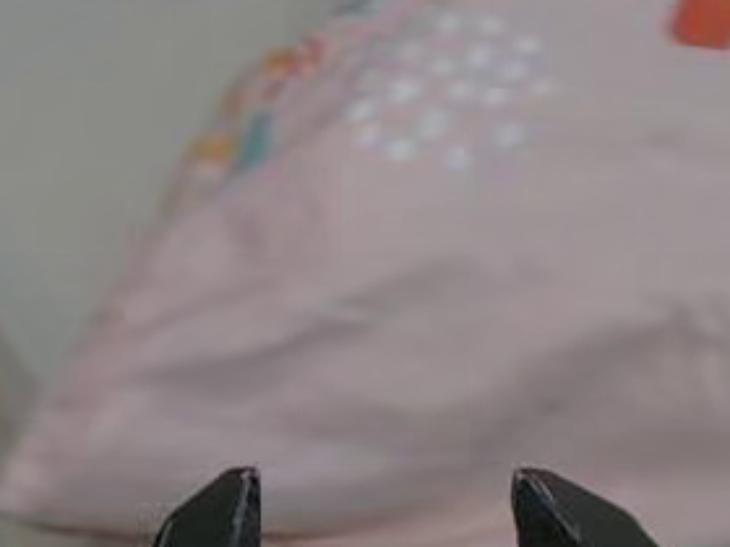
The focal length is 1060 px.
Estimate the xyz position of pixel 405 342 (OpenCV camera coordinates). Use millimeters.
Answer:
(10, 18, 277)

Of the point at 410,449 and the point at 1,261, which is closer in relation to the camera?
the point at 410,449

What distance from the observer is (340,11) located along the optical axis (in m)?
0.33

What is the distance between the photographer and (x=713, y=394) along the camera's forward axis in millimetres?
261

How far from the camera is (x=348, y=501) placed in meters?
0.29

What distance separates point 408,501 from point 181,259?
0.09 meters

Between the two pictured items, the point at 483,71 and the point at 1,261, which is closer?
the point at 483,71

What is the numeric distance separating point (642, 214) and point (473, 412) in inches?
2.58

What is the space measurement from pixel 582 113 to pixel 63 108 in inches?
12.85

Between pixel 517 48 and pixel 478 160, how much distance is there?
3.7cm

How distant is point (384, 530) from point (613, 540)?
0.21 metres

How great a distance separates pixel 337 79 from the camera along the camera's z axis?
309mm

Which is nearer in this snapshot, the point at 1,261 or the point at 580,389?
the point at 580,389

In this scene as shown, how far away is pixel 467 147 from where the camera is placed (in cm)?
28.7

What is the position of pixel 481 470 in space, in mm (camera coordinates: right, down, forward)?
(30, 53, 281)

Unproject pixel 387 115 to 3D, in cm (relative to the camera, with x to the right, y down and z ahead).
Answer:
(0.5, -4.2, 29.6)

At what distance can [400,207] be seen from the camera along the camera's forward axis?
0.28 metres

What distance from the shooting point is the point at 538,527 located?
10.8cm

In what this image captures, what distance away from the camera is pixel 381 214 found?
0.28 meters

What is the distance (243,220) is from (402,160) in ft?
0.16

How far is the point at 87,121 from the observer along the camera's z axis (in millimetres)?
528
